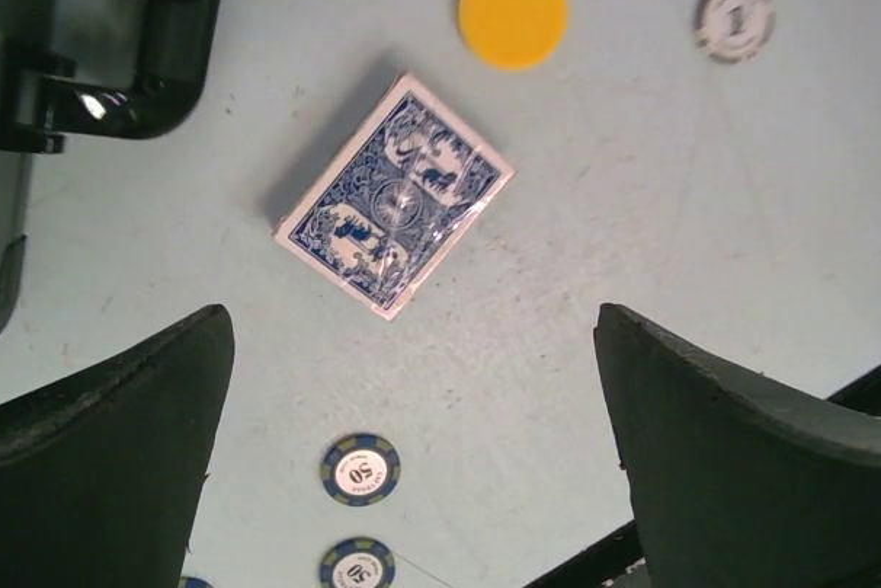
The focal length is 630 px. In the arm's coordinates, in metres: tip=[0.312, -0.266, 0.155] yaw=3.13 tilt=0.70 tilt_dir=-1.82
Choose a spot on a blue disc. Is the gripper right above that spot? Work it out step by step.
Blue disc: pixel (362, 467)
Spot straight below the gripper: (358, 223)
Gap right in the image: about 0.000 m
Gap up in the image: about -0.129 m
Image right, in the arm's axes = (cos(yaw), sin(yaw)) = (cos(3.13), sin(3.13)) = (-1.000, 0.012)
Image up, in the arm's axes = (-sin(yaw), cos(yaw)) = (-0.012, -1.000)
Move = gap right * image right + gap up * image up = 0.000 * (-1.000, 0.012) + (-0.129) * (-0.012, -1.000) = (0.002, 0.129) m
Target = tip + move = (0.312, -0.266) + (0.002, 0.129) = (0.314, -0.137) m
Distance to move = sqrt(0.002^2 + 0.129^2) = 0.129 m
Lined up (within 0.02 m)? 0.129 >= 0.02, so no
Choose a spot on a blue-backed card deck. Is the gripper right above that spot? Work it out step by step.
Blue-backed card deck: pixel (378, 220)
Spot straight below the gripper: (358, 223)
Gap right in the image: about 0.008 m
Gap up in the image: about 0.001 m
Image right, in the arm's axes = (cos(yaw), sin(yaw)) = (cos(3.13), sin(3.13)) = (-1.000, 0.012)
Image up, in the arm's axes = (-sin(yaw), cos(yaw)) = (-0.012, -1.000)
Move = gap right * image right + gap up * image up = 0.008 * (-1.000, 0.012) + 0.001 * (-0.012, -1.000) = (-0.008, -0.001) m
Target = tip + move = (0.312, -0.266) + (-0.008, -0.001) = (0.304, -0.267) m
Distance to move = sqrt((-0.008)^2 + (-0.001)^2) = 0.008 m
Lined up (within 0.02 m)? 0.008 < 0.02, so yes
